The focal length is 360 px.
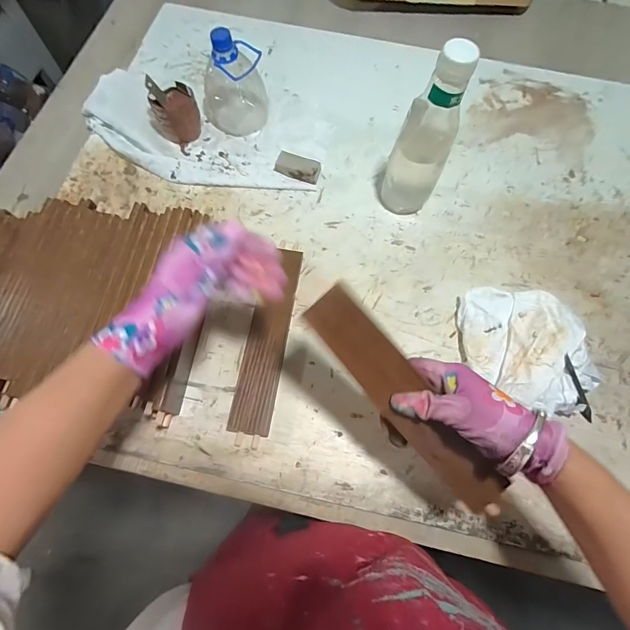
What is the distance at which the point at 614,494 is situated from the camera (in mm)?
261

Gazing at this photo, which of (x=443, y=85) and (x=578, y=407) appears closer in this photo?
(x=443, y=85)

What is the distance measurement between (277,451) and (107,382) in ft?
0.76

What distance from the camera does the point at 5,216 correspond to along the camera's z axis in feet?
1.60

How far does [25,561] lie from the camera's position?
1.21 metres

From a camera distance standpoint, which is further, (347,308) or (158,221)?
(158,221)

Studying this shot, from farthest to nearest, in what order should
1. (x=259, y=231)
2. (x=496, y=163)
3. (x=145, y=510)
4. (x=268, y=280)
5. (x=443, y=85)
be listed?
1. (x=145, y=510)
2. (x=496, y=163)
3. (x=259, y=231)
4. (x=443, y=85)
5. (x=268, y=280)

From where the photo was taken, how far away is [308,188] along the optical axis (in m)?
0.57

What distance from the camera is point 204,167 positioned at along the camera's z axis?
57.3 centimetres

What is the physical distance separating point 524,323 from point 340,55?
1.998 ft

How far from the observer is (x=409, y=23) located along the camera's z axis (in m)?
0.75

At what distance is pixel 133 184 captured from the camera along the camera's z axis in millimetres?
574

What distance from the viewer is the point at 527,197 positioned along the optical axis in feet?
1.93

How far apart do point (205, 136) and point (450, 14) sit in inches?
23.16

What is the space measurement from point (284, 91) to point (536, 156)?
0.46 meters

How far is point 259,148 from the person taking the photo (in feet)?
1.96

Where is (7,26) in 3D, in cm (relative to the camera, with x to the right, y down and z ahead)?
(-110.5, -104.0, 127.7)

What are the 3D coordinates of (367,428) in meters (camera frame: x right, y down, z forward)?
(0.067, 0.143, 0.449)

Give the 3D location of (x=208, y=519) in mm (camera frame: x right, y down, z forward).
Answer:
(-381, 735, 1274)

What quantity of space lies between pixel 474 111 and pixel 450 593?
28.83 inches

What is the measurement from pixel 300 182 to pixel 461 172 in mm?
273

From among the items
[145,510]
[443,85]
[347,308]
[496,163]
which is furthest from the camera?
[145,510]
